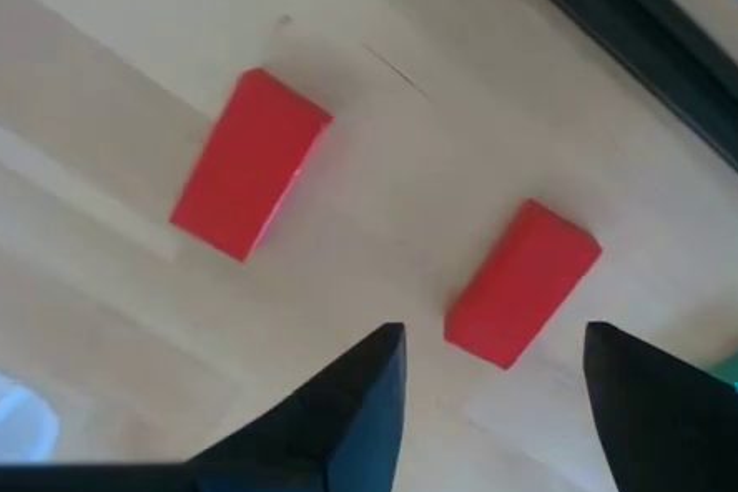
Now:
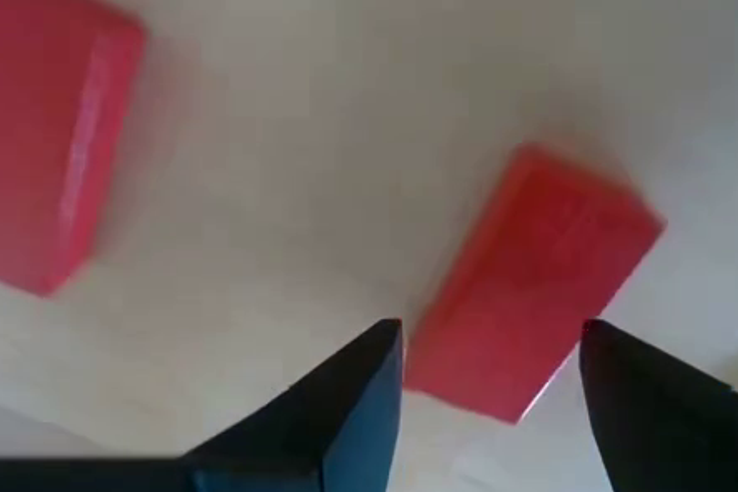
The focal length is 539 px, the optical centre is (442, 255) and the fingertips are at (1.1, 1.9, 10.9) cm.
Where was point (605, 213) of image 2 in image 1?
[570, 241]
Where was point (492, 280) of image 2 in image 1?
[503, 274]
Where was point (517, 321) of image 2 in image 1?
[516, 299]
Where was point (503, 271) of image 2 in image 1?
[510, 269]
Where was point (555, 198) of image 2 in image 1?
[542, 230]
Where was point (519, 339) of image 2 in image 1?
[517, 310]
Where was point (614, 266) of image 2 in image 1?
[572, 273]
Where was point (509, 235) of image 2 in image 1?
[514, 248]
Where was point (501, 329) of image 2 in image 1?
[506, 303]
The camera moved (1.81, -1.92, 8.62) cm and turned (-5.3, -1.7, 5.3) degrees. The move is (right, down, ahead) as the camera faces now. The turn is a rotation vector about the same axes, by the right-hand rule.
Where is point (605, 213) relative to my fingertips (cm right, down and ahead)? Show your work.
Match in image 1: (570, 241)
Lens distortion: small
With the camera's turn undone = (570, 241) rotated by (5.3, 1.7, -5.3) degrees = (584, 178)
Shift in y = 178 - 213 = -35 px
Pixels from centre = 178 - 255 = -77 px
Depth = (focal length * move down - pixels from centre * move ahead) / shift = (539 * (-1.92) - (-77) * 8.62) / (-35) = (-1034.88 - (-663.74)) / (-35) = -371.14 / (-35) = 10.6 cm
Right of the camera = (x - centre x) * depth / focal length = (605 - 442) * 10.6 / 539 = 3.2 cm
Down from the camera = (y - centre y) * depth / focal length = (213 - 255) * 10.6 / 539 = -0.8 cm
From the fingertips = (right, down, depth) - fingertips = (3.2, -0.8, 10.6) - (1.1, 1.9, 10.9) = (2.1, -2.7, -0.3) cm
Between the fingers? no
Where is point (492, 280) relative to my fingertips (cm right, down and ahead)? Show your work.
Match in image 1: (503, 274)
Lens distortion: small
With the camera's turn undone = (503, 274) rotated by (5.3, 1.7, -5.3) degrees = (519, 218)
Shift in y = 218 - 280 = -62 px
Pixels from centre = 218 - 255 = -37 px
Depth = (focal length * move down - pixels from centre * move ahead) / shift = (539 * (-1.92) - (-37) * 8.62) / (-62) = (-1034.88 - (-318.94)) / (-62) = -715.94 / (-62) = 11.5 cm
Right of the camera = (x - centre x) * depth / focal length = (492 - 442) * 11.5 / 539 = 1.1 cm
Down from the camera = (y - centre y) * depth / focal length = (280 - 255) * 11.5 / 539 = 0.5 cm
From the fingertips = (right, down, depth) - fingertips = (1.1, 0.5, 11.5) - (1.1, 1.9, 10.9) = (0.0, -1.4, 0.6) cm
Between the fingers? maybe
